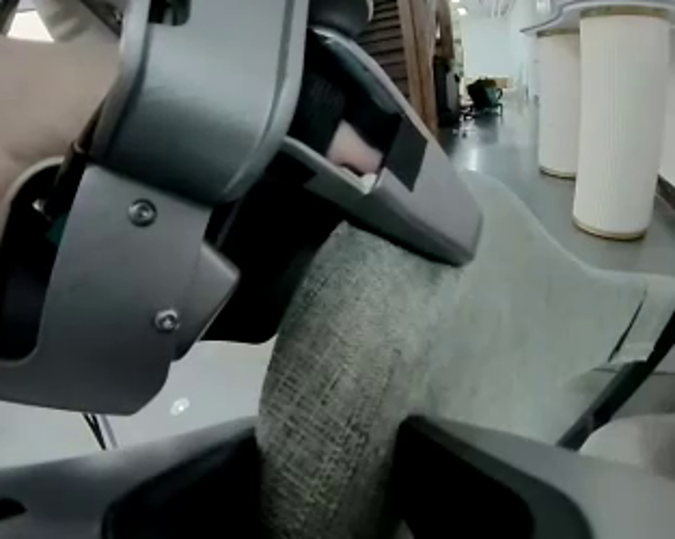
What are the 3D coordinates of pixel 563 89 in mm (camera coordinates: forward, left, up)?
(1169, -1030, 823)

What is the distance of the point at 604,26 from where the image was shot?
600 millimetres

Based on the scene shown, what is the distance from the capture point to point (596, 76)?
0.71m

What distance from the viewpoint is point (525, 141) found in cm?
216.3

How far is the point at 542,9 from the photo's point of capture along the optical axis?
109.67 inches

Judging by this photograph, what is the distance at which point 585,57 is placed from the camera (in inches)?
28.40

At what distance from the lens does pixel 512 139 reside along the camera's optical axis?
7.515ft

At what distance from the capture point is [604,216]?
864mm

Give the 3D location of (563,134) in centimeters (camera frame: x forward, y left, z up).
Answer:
(128.1, -108.1, 64.5)

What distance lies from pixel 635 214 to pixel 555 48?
2.846ft

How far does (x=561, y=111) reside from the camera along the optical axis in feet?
4.04

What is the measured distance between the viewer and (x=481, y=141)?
2.36 meters

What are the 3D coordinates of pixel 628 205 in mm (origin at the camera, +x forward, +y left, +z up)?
(798, -920, 198)
